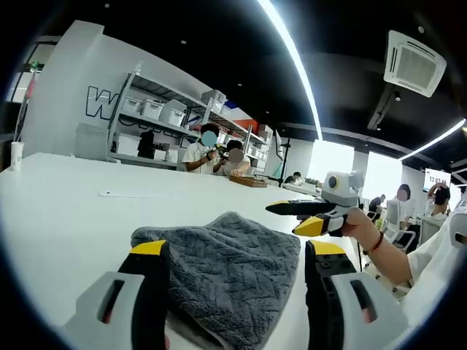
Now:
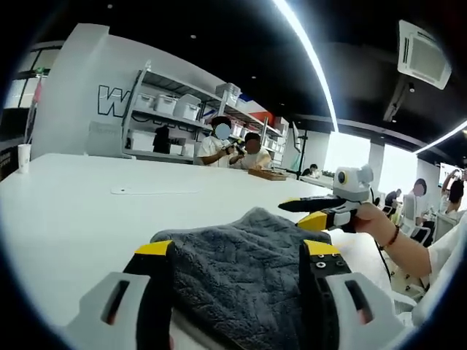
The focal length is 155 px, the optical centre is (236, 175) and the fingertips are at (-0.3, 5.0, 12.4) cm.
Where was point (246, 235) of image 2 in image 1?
[215, 234]
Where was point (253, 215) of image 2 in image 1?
[225, 218]
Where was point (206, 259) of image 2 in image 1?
[178, 253]
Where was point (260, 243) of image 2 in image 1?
[227, 242]
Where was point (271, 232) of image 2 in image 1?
[240, 234]
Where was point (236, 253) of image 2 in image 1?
[205, 249]
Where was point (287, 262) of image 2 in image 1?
[250, 259]
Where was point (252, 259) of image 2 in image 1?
[219, 255]
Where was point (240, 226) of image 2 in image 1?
[212, 227]
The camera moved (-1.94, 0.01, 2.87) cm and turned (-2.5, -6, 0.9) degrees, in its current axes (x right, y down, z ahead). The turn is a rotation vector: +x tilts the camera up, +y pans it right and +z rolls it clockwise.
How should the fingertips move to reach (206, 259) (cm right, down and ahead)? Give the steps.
Match in image 1: (178, 253)
Lens distortion: too large to triangulate
Depth by eye ≈ 13.3 cm
Right of the camera ≈ -2.9 cm
Down from the camera ≈ 8.3 cm
Offset = (right, down, depth) - fingertips = (-2.9, 8.3, 13.3) - (-0.3, 5.0, 12.4) = (-2.6, 3.3, 0.9) cm
Between the fingers? no
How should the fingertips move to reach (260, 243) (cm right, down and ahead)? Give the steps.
Match in image 1: (227, 242)
Lens distortion: too large to triangulate
Depth by eye ≈ 18.5 cm
Right of the camera ≈ 3.1 cm
Down from the camera ≈ 8.8 cm
Offset = (right, down, depth) - fingertips = (3.1, 8.8, 18.5) - (-0.3, 5.0, 12.4) = (3.4, 3.8, 6.1) cm
Between the fingers? no
